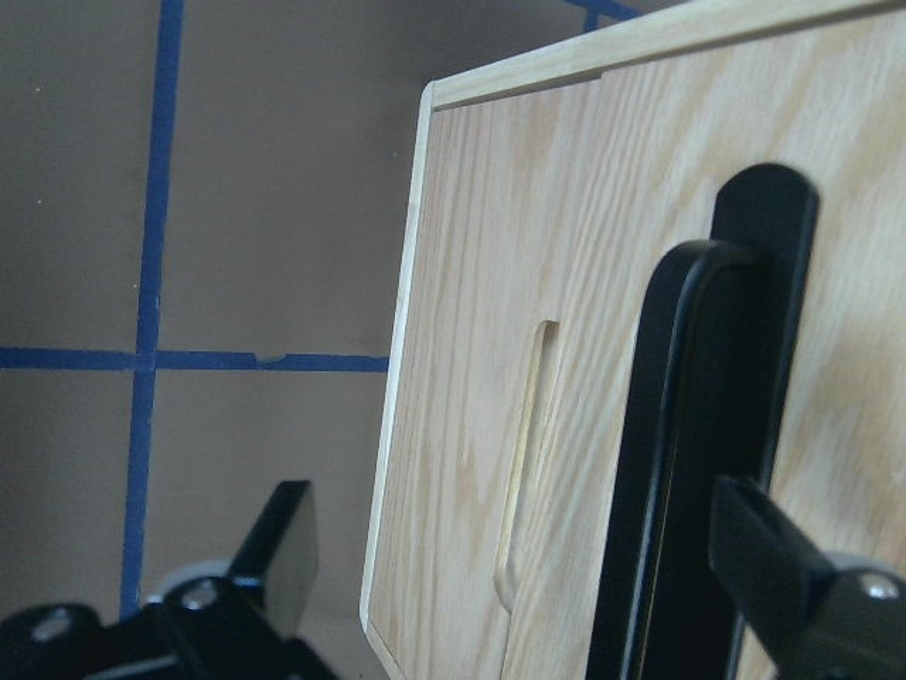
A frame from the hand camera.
**Question:** Looking at the gripper, is the handle seen at 666,469 off to its left or its right?
**Answer:** right

**Question:** So how far away from us is the handle seen at 666,469 in this picture? Answer in metres.
**Answer:** 0.15 m

**Question:** In the gripper frame, how far must I translate up or down so I'm aligned with the handle seen at 666,469? Answer in metres.
**Answer:** 0.01 m up

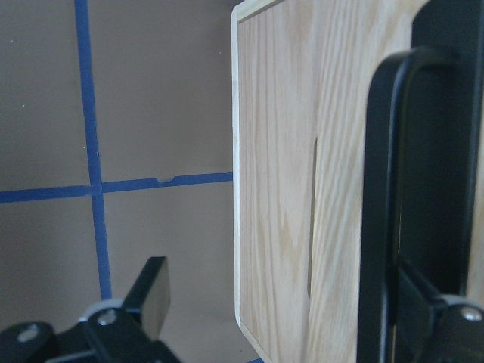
**Question:** Looking at the gripper, is the bar seen at 378,189 off to its left or its right?
**Answer:** right

**Question:** So how far away from us is the bar seen at 378,189 in this picture? Answer in metres.
**Answer:** 0.12 m

**Question:** In the gripper frame, how far must I translate up or down so I'm aligned with the bar seen at 378,189? Answer in metres.
**Answer:** 0.04 m up

